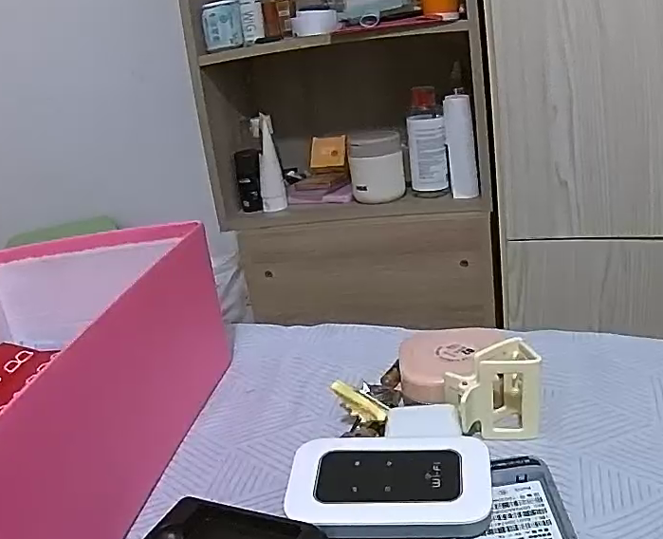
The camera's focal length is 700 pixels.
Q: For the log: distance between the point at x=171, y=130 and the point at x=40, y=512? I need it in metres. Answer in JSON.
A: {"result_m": 1.330}
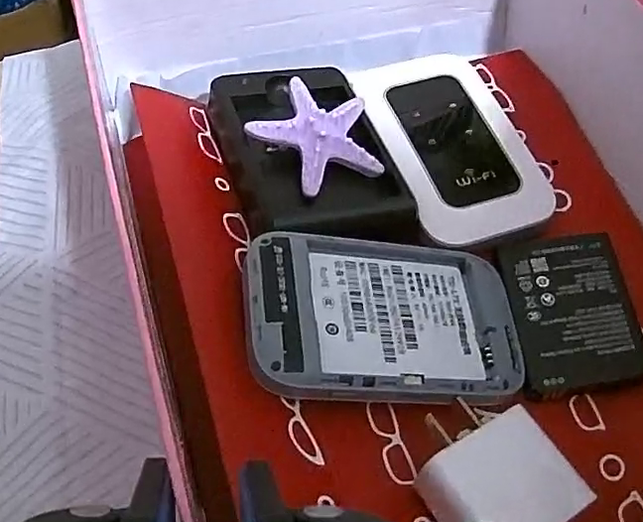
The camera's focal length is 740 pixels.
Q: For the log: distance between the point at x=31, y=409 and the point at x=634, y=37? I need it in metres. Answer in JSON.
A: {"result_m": 0.265}
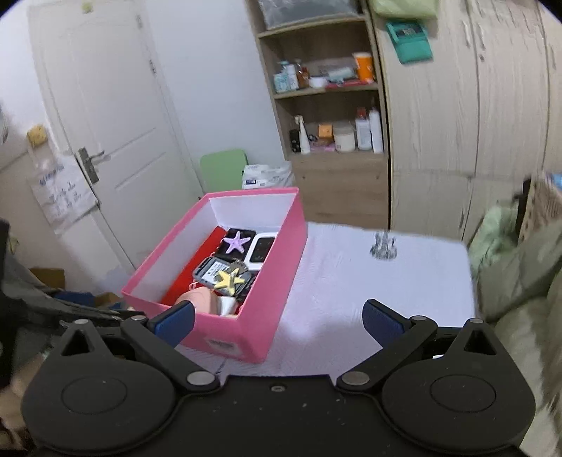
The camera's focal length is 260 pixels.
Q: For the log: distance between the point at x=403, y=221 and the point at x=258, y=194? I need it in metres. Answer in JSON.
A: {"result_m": 0.877}
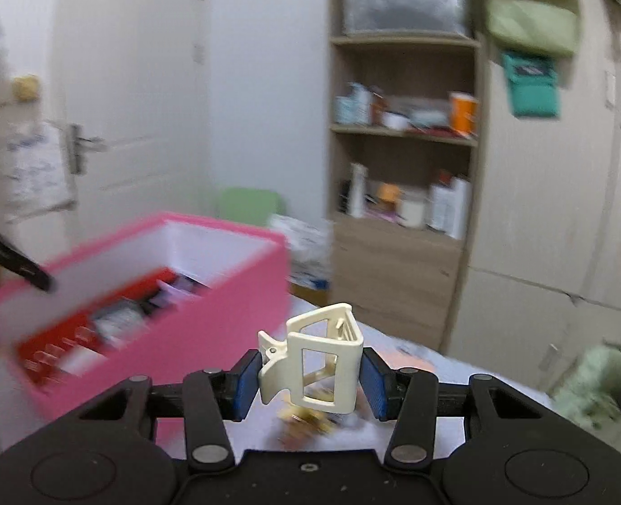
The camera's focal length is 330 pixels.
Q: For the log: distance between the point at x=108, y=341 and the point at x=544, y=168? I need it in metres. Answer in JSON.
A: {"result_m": 0.958}
